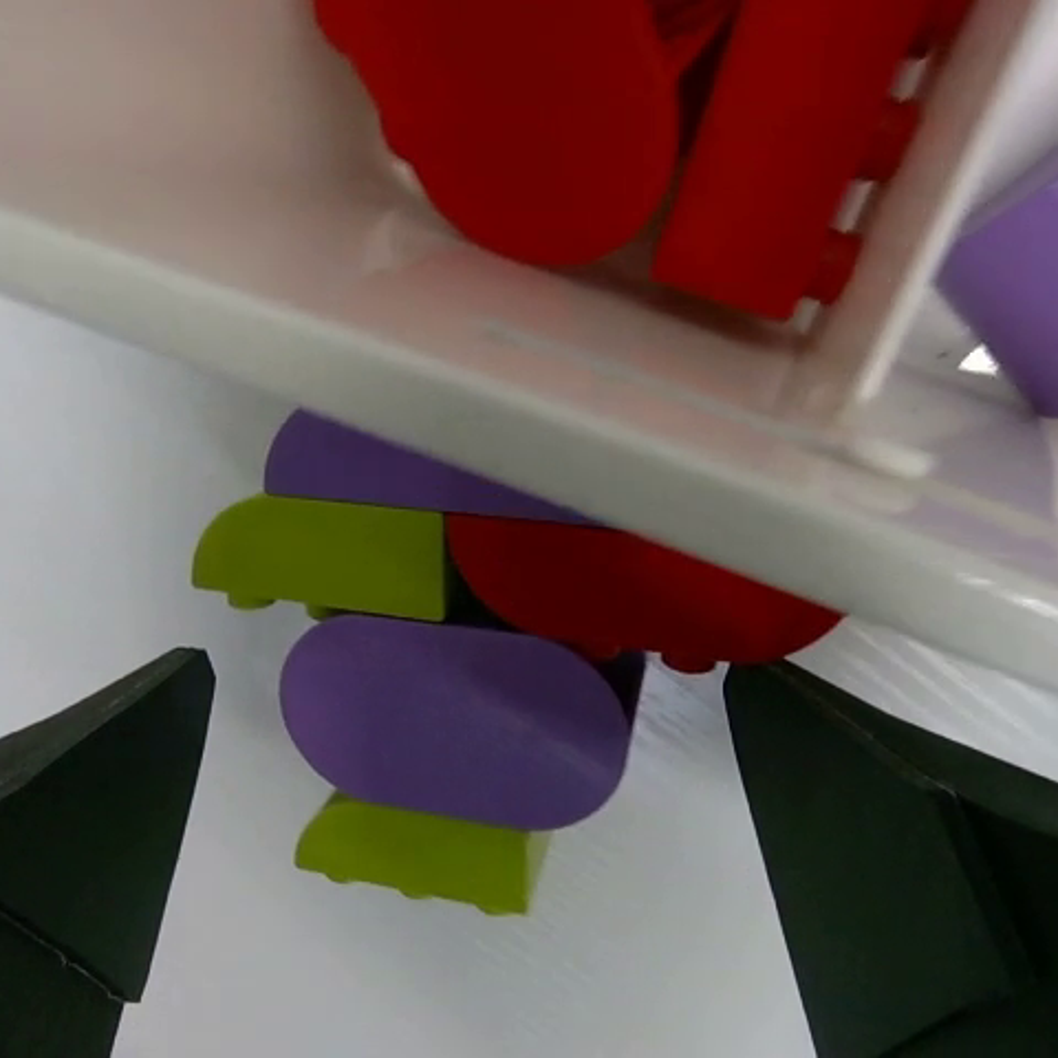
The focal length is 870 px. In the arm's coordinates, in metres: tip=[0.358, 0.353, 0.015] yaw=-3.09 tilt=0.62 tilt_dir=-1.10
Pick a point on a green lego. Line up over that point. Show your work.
Green lego: pixel (419, 854)
Spot straight below the gripper: (467, 665)
Offset right in the picture ~ -0.009 m
Offset up in the picture ~ -0.039 m
Picture right, in the arm's axes = (cos(yaw), sin(yaw)) = (cos(-3.09), sin(-3.09)) = (-0.999, -0.052)
Picture up, in the arm's axes = (-sin(yaw), cos(yaw)) = (0.052, -0.999)
Move = offset right * picture right + offset up * picture up = -0.009 * (-0.999, -0.052) + (-0.039) * (0.052, -0.999) = (0.007, 0.039) m
Goal = tip + move = (0.358, 0.353) + (0.007, 0.039) = (0.365, 0.392) m
Distance to move = sqrt(0.007**2 + 0.039**2) = 0.040 m
Lined up already (within 0.02 m)? 0.040 >= 0.02, so no
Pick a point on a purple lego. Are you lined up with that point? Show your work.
Purple lego: pixel (479, 726)
Spot straight below the gripper: (467, 665)
Offset right in the picture ~ 0.004 m
Offset up in the picture ~ -0.009 m
Picture right, in the arm's axes = (cos(yaw), sin(yaw)) = (cos(-3.09), sin(-3.09)) = (-0.999, -0.052)
Picture up, in the arm's axes = (-sin(yaw), cos(yaw)) = (0.052, -0.999)
Move = offset right * picture right + offset up * picture up = 0.004 * (-0.999, -0.052) + (-0.009) * (0.052, -0.999) = (-0.004, 0.009) m
Goal = tip + move = (0.358, 0.353) + (-0.004, 0.009) = (0.354, 0.362) m
Distance to move = sqrt((-0.004)**2 + 0.009**2) = 0.010 m
Lined up (within 0.02 m)? 0.010 < 0.02, so yes
